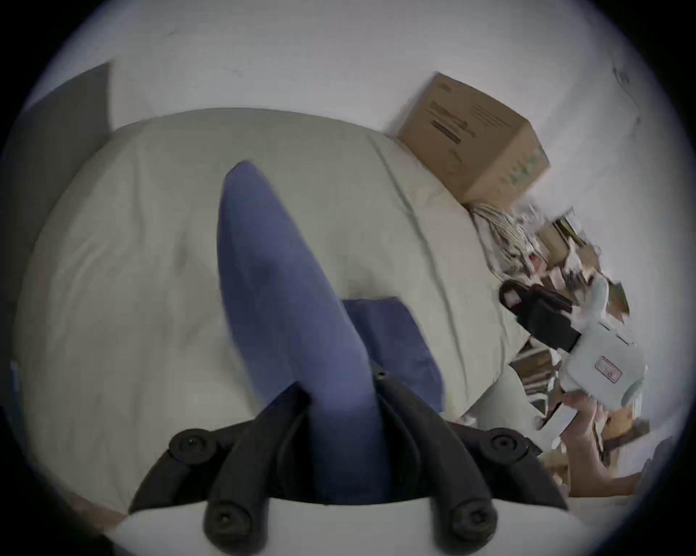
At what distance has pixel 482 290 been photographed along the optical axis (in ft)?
1.583

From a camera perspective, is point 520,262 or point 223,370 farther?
point 520,262

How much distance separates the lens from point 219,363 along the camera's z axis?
0.201 m

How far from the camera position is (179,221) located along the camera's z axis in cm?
26.8

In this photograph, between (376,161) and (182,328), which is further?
(376,161)

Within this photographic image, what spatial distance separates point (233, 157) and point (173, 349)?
17.98 inches

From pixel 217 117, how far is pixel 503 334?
3.874 ft

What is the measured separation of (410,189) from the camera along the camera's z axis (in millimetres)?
620

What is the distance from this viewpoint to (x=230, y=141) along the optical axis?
443 millimetres

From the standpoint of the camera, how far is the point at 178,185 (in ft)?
0.995

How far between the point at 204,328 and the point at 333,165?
0.511 meters

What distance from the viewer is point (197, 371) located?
18.4cm

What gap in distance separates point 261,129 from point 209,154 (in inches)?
9.82

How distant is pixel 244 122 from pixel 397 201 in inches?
24.59

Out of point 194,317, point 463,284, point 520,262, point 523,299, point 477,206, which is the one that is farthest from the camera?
point 477,206

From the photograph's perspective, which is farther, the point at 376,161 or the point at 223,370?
the point at 376,161

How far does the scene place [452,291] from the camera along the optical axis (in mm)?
423

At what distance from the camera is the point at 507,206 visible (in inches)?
35.48

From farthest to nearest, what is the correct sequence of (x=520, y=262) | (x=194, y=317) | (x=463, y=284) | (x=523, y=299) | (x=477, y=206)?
(x=477, y=206) → (x=520, y=262) → (x=463, y=284) → (x=194, y=317) → (x=523, y=299)

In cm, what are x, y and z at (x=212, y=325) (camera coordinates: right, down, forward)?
(-17.1, 5.9, 21.9)

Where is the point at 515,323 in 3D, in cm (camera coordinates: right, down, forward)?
(49.7, 13.4, 47.4)

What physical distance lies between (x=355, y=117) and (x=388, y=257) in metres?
0.901

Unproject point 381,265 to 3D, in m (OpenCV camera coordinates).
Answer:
(0.061, -0.024, 0.378)
